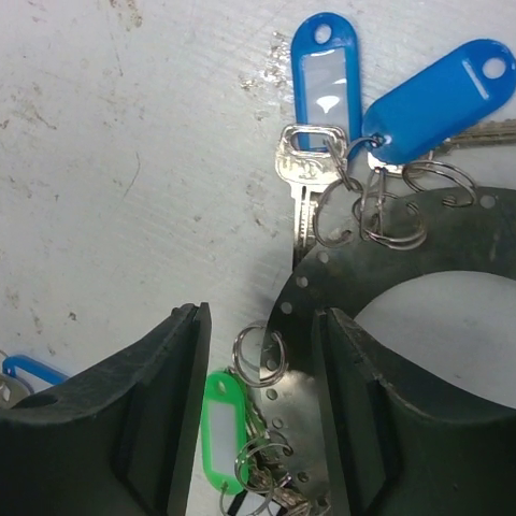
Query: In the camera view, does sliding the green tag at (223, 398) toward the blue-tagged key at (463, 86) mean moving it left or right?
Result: Right
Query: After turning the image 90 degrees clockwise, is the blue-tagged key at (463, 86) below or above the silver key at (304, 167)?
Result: Below
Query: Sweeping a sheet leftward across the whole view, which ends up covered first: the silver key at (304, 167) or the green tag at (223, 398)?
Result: The silver key
